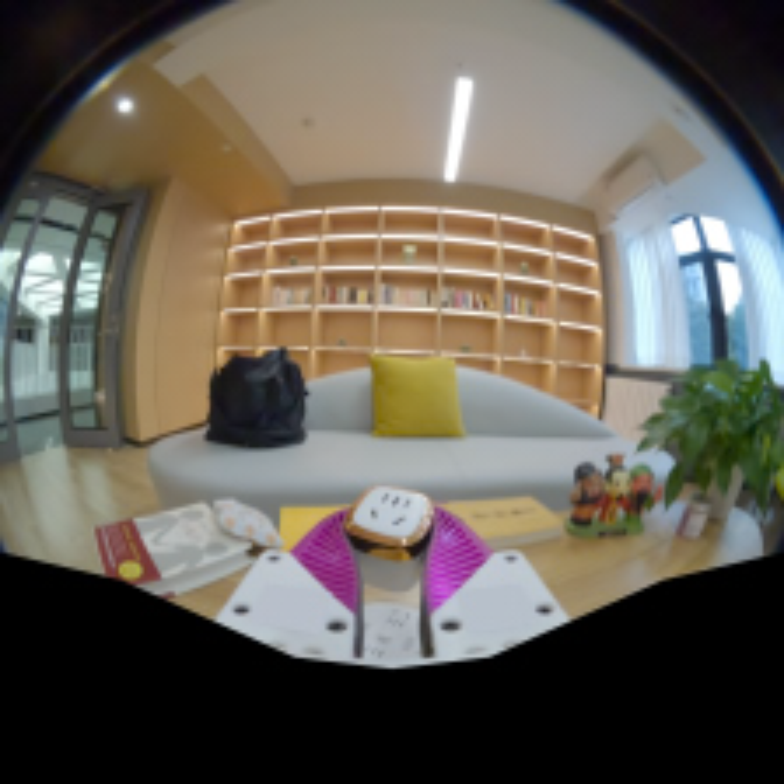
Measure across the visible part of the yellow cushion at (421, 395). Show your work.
Actual span ≈ 35.1 cm
Edge pixels: (376, 395), (456, 395)
Span in the image = 456 − 376 = 80 px
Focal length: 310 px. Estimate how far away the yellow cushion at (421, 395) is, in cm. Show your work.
Distance = focal length × actual span / span in the image = 310 × 35.1 / 80 = 136.0 cm
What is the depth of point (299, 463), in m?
0.868
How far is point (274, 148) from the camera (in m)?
1.857
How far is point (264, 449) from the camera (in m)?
0.957
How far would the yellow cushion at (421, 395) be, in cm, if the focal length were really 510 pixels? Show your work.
Distance = focal length × actual span / span in the image = 510 × 35.1 / 80 = 223.8 cm
